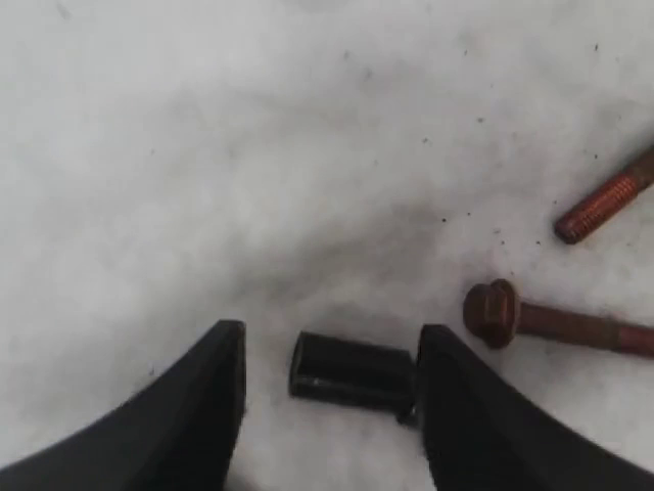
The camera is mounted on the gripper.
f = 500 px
Question: is the spot at pixel (378, 26) further away than 7cm from cam
(Y/N)
Answer: Y.

Question: Which is nearer to the camera, would you say: the spot at pixel (498, 476) or the spot at pixel (85, 359)?
Answer: spot at pixel (498, 476)

Question: Depth reading at the spot at pixel (306, 155)? Measure in centimetres.
Answer: 15.6

Question: How far is the spot at pixel (629, 447) from me, looking through this camera? Measure in centimetres.
Answer: 16.6

Question: For this image, determine the depth of the spot at pixel (464, 34). Measure in centimetres.
Answer: 16.3

Question: what is distance of the spot at pixel (370, 100) to the camera
Measure in centimetres.
Answer: 15.9

